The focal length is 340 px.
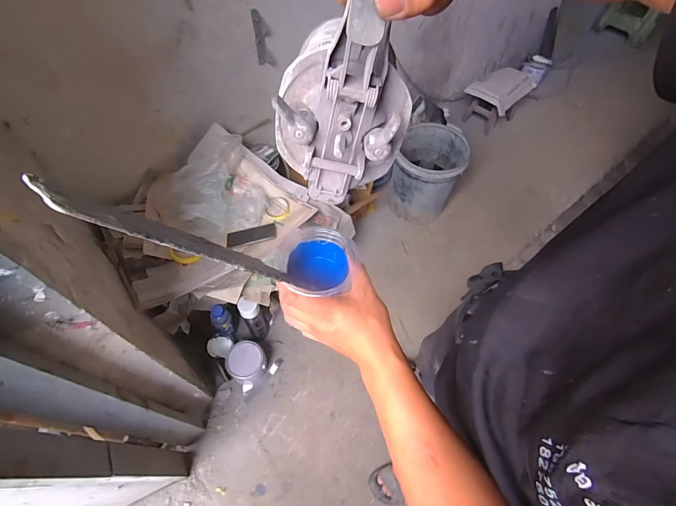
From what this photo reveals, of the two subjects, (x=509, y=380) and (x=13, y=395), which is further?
(x=13, y=395)

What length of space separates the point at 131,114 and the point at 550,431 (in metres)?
1.241

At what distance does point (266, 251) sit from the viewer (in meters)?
1.090

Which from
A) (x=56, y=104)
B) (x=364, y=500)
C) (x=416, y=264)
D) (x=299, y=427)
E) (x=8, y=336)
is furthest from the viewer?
(x=416, y=264)

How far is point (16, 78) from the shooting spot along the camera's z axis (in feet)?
2.671

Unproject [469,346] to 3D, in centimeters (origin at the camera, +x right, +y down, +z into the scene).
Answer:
(13.4, 9.5, 34.8)

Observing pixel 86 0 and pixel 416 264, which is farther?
pixel 416 264

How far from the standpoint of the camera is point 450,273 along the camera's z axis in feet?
5.148

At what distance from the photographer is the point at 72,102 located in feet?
3.021

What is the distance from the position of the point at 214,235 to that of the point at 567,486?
3.598 feet

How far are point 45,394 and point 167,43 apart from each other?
3.066ft

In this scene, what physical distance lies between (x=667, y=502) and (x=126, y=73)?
126.4 centimetres

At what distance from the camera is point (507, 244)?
1.702 m

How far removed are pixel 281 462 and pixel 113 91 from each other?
1.248 meters

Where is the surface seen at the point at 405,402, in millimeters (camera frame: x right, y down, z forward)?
(64, 142, 325)

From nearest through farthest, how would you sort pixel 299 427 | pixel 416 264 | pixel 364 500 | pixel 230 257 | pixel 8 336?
pixel 230 257 < pixel 8 336 < pixel 364 500 < pixel 299 427 < pixel 416 264

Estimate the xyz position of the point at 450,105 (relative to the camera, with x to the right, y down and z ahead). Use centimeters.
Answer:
(75.9, -99.3, 230.1)

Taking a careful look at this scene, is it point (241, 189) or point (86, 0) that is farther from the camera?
point (241, 189)

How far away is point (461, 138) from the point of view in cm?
156.0

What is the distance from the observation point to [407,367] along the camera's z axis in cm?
34.4

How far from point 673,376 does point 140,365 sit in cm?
89.3

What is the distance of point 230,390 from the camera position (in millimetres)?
1230

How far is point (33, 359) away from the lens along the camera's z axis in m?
0.512
